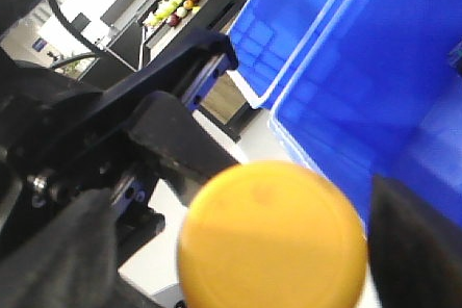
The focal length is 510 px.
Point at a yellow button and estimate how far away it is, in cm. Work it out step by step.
Location: (273, 245)
Endpoints: (178, 252), (366, 252)
Span in pixels = 366 − 178 = 188 px
Physical span ≈ 3.6 cm
Depth = focal length × physical span / span in pixels = 510 × 3.6 / 188 = 9.8 cm
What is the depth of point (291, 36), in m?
1.013
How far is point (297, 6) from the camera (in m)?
1.003
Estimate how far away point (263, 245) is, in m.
0.098
